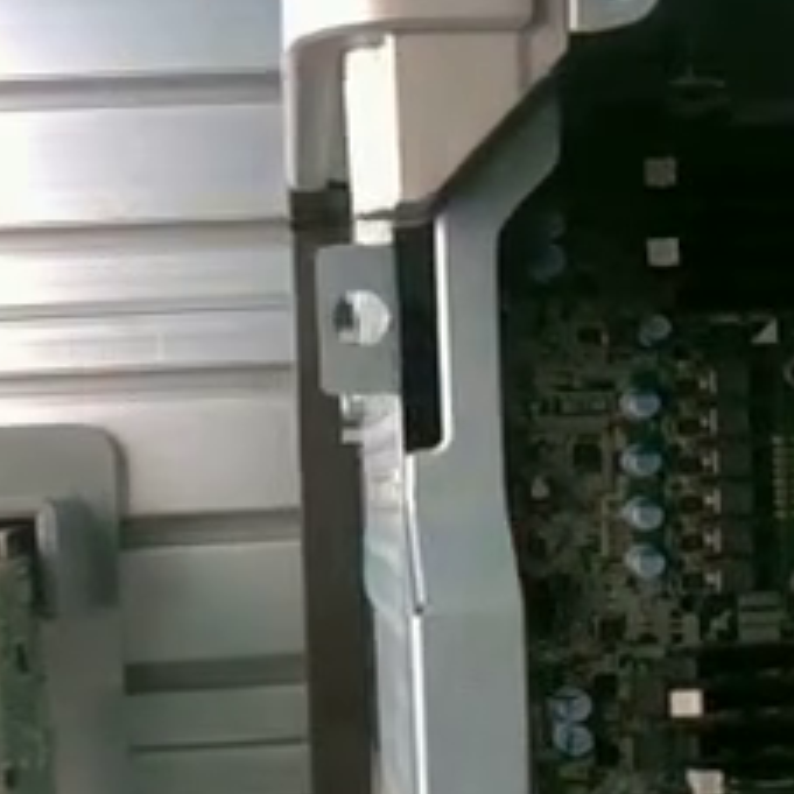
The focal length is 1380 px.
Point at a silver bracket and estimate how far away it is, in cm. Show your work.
Position in the image: (358, 320)
Endpoints: (354, 245), (363, 391)
Size in pixels = √((363 − 354)² + (391 − 245)²) = 146 px
True size ≈ 2.4 cm
Depth = focal length × true size / size in pixels = 1380 × 2.4 / 146 = 22.7 cm
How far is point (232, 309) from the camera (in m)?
0.375
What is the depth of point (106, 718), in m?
0.373
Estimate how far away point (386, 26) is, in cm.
20.7
